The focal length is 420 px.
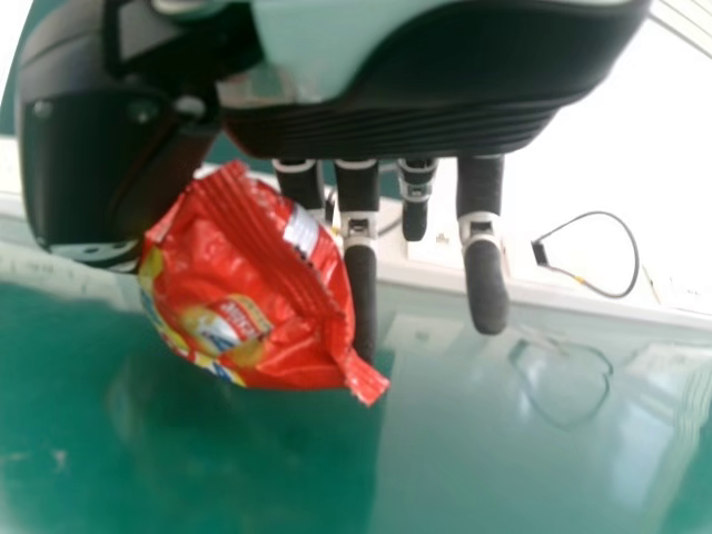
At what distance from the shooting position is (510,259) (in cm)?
53.4

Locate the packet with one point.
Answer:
(250,289)
